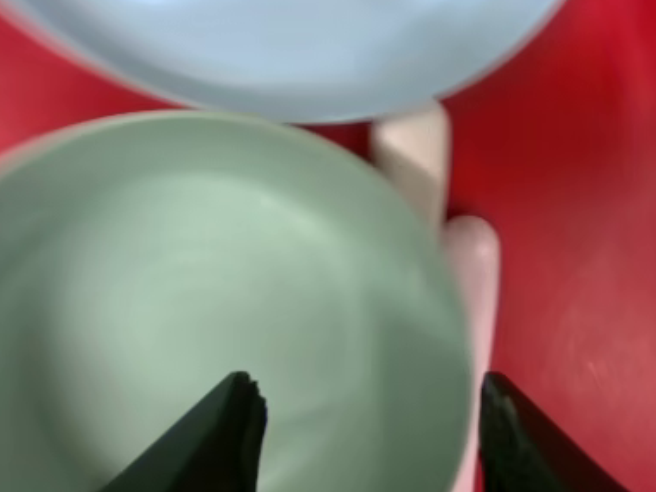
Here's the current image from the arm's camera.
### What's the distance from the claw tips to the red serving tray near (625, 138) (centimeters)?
13.8 cm

